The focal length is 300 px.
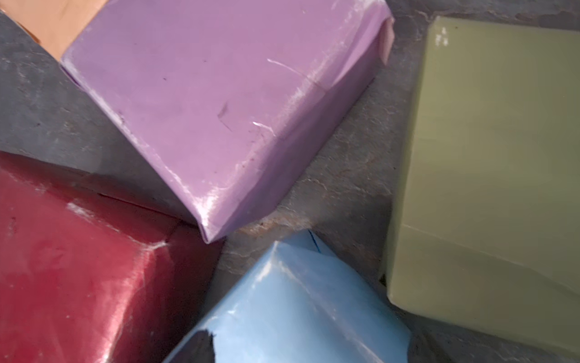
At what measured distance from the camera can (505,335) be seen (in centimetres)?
12.1

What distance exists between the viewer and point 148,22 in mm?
166

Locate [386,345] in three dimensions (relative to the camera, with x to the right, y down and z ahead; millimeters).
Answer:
(43, 68, 134)

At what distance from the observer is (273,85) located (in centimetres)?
14.3

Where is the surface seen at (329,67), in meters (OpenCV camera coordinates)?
(0.019, -0.049, 0.139)

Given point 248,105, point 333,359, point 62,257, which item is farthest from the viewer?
point 62,257

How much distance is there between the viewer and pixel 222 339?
0.138 metres

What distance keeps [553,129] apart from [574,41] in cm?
4.0

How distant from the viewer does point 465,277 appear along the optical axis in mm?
128

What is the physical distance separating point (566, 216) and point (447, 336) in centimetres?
9.8

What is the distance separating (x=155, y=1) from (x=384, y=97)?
15.0 centimetres

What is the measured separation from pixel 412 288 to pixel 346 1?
0.126 meters

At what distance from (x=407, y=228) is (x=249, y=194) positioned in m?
0.075

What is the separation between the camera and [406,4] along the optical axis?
215 millimetres

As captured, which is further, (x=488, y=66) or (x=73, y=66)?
(x=73, y=66)

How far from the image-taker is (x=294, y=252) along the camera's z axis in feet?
0.468

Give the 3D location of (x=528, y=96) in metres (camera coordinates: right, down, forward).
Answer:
(0.108, -0.036, 0.131)

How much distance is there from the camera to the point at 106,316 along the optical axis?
15.7 centimetres

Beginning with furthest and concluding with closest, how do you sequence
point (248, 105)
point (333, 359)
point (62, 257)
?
point (62, 257)
point (248, 105)
point (333, 359)

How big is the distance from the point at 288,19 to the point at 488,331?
0.518ft

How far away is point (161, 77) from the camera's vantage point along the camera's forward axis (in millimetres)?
159

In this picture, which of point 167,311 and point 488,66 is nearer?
point 488,66
